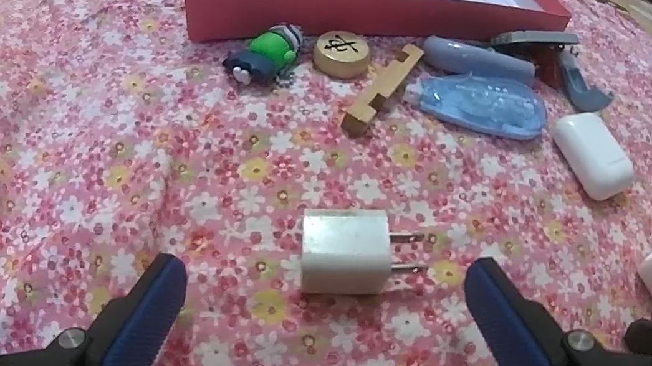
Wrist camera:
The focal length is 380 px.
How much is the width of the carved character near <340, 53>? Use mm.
~31 mm.
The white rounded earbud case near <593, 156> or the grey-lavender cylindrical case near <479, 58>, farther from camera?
The grey-lavender cylindrical case.
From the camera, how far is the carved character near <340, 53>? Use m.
~0.197 m.
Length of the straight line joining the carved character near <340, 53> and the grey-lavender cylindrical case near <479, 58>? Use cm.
~8.1 cm.
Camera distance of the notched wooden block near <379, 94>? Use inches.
~7.2 in.
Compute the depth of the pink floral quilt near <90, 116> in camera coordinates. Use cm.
~16.9 cm.
